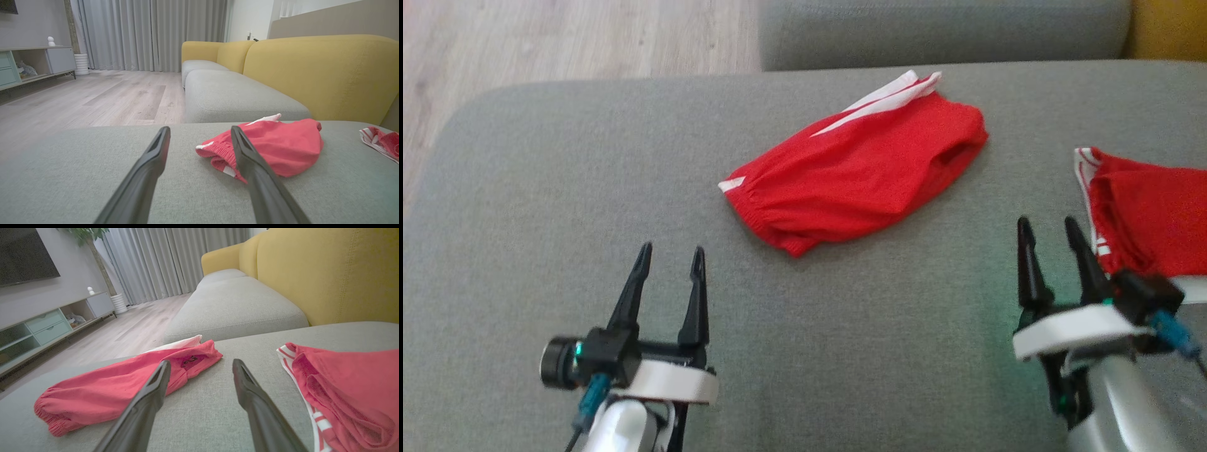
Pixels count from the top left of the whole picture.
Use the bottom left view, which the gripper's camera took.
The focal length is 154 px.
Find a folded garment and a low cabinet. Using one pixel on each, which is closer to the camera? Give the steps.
Folded garment: pixel (109, 386), depth ≈ 23.8 cm
Low cabinet: pixel (47, 324), depth ≈ 169.9 cm
Comparison: 23.8 < 169.9
Closer: folded garment
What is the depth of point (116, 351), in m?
1.441
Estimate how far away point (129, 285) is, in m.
3.522
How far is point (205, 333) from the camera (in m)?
0.575
